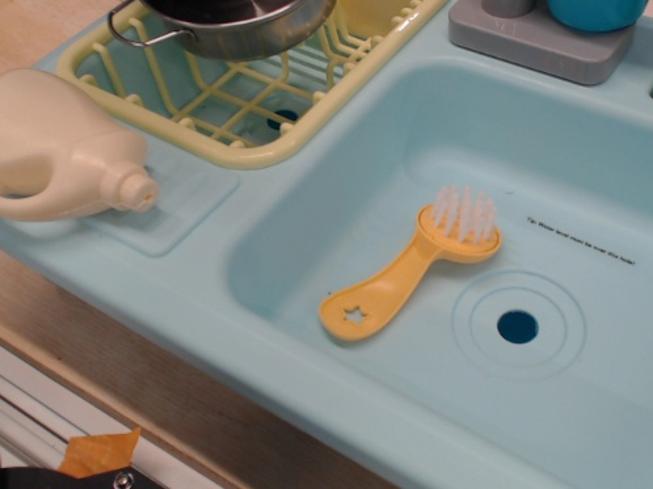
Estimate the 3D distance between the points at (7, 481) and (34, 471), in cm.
0.9
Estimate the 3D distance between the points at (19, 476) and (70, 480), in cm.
1.8
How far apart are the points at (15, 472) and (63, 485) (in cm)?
1.8
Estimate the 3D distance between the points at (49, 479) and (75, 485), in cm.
1.0
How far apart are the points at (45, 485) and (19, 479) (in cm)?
1.0
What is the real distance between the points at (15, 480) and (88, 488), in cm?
2.6
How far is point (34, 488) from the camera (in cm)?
26.2
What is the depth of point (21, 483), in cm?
26.3
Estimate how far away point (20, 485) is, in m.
0.26
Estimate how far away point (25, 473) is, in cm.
26.5
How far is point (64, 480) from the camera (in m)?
0.26
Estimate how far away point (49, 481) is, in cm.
26.3
